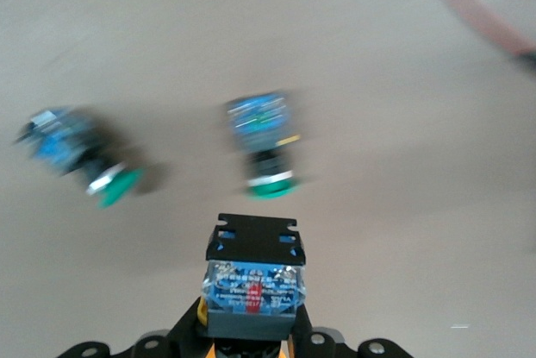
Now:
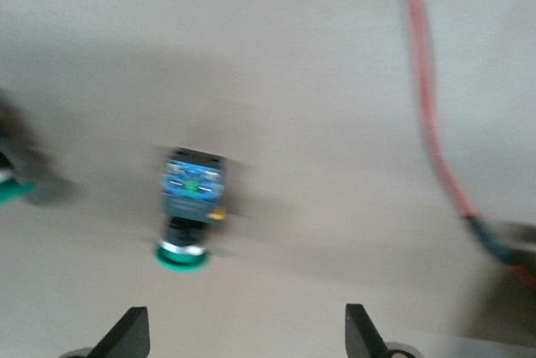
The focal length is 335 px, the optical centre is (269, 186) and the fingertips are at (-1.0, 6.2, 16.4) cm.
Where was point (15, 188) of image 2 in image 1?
[123, 181]
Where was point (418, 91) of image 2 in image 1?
out of view
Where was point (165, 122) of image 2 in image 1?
[222, 78]
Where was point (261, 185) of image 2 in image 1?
[321, 103]
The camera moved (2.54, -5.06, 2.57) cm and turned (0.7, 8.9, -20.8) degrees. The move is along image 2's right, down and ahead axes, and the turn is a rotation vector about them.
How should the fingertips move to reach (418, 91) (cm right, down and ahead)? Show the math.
Match in image 1: out of view, so can't triangulate
Depth by eye ≈ 21.9 cm
Right of the camera = (x - centre x) * depth / focal length = (418 - 269) * 21.9 / 335 = 9.7 cm
Down from the camera = (y - centre y) * depth / focal length = (91 - 186) * 21.9 / 335 = -6.2 cm
Offset = (right, down, depth) - fingertips = (9.7, -6.2, 21.9) - (-1.0, 6.2, 16.4) = (10.7, -12.4, 5.5) cm
Between the fingers? no
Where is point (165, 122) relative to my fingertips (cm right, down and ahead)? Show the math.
Match in image 1: (222, 78)
Lens distortion: small
With the camera's turn undone = (222, 78) rotated by (-0.7, -8.9, 20.8) degrees = (211, 61)
Disparity in y = 61 - 122 = -61 px
Pixels from centre = 61 - 186 = -125 px
Depth = (focal length * move down - pixels from centre * move ahead) / disparity = (335 * (-5.06) - (-125) * 2.57) / (-61) = (-1695.1 - (-321.25)) / (-61) = -1373.85 / (-61) = 22.5 cm
Right of the camera = (x - centre x) * depth / focal length = (165 - 269) * 22.5 / 335 = -7.0 cm
Down from the camera = (y - centre y) * depth / focal length = (122 - 186) * 22.5 / 335 = -4.3 cm
Offset = (right, down, depth) - fingertips = (-7.0, -4.3, 22.5) - (-1.0, 6.2, 16.4) = (-6.0, -10.5, 6.1) cm
Between the fingers? no
